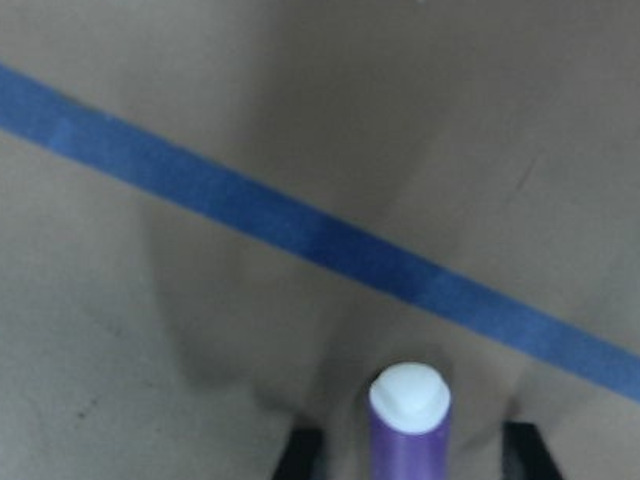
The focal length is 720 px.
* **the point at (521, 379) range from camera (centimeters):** 14.6
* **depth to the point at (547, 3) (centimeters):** 10.6
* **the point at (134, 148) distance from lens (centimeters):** 11.4
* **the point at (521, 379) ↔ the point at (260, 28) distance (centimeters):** 8.8
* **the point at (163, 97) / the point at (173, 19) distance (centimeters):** 1.2
